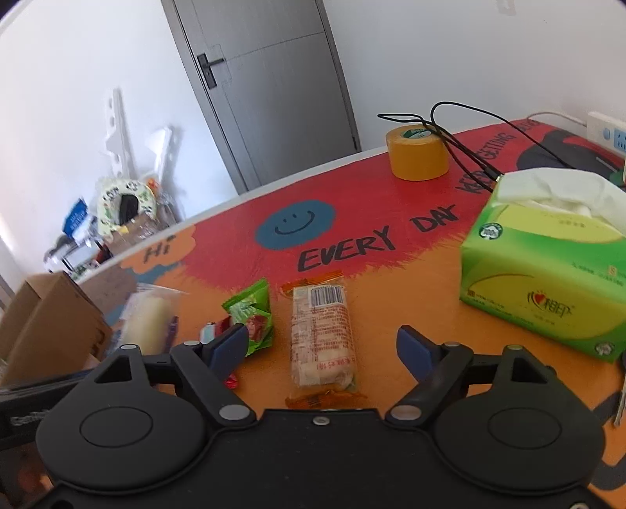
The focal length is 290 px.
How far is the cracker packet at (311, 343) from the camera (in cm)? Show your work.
Physical size ≈ 4.0 cm
Endpoints: (290, 347), (352, 337)
Size in pixels = √((352 - 290)² + (347 - 337)²) = 63 px
Depth = focal length · physical size / size in pixels = 290 · 4.0 / 63 = 18.4 cm
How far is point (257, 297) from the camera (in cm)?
22.5
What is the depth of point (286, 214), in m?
0.359
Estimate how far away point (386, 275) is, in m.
0.240
